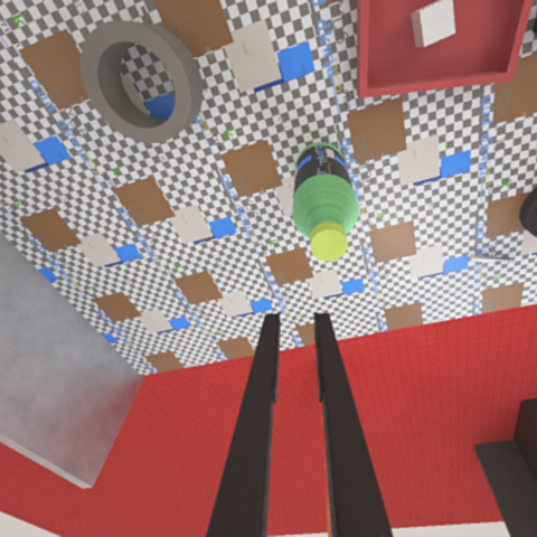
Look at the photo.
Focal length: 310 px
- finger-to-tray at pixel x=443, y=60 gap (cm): 34.8
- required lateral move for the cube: right
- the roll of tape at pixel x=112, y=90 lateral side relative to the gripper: left
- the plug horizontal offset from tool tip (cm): right 29.5
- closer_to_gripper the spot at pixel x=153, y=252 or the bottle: bottle
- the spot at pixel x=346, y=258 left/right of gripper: right
